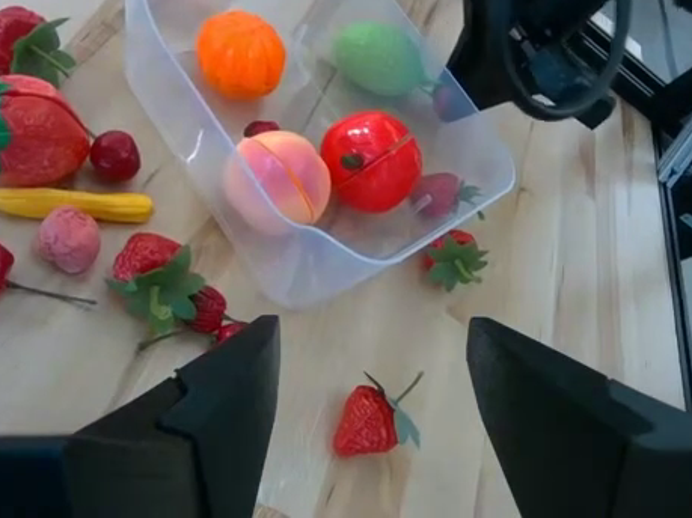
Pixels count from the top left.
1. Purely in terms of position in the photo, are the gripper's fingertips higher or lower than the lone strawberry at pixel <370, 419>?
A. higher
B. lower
A
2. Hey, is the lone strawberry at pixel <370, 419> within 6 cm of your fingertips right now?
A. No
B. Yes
A
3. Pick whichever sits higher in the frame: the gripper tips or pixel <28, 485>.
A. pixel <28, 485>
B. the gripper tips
B
